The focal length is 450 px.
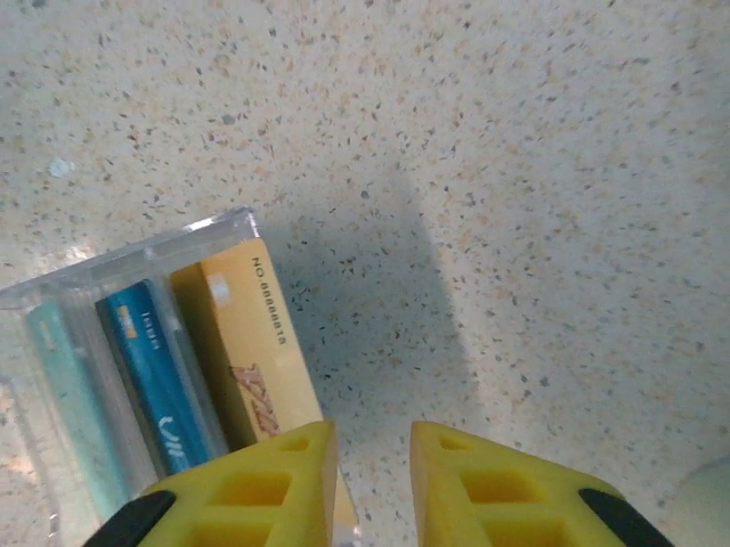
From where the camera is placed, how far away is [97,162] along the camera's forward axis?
0.179m

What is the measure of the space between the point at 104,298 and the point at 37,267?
0.185 ft

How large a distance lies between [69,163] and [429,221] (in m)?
0.148

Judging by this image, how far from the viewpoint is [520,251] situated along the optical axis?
186 millimetres

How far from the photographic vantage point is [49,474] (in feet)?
0.614

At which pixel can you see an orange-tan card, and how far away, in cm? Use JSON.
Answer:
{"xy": [257, 353], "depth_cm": 13.0}

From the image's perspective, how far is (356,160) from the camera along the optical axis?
18.2cm

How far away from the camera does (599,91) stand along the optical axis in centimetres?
18.3

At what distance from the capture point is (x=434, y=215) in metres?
0.184

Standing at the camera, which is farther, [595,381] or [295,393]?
[595,381]

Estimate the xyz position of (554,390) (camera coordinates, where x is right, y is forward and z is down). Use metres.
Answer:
(0.081, 0.191, 0.048)

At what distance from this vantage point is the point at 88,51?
0.176 m

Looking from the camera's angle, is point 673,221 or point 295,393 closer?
point 295,393

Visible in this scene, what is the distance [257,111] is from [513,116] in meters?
0.105

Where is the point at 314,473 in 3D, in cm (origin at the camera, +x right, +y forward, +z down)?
(-0.8, 6.8, 3.0)

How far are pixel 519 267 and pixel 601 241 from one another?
0.037 metres

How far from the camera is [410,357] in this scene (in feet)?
0.617
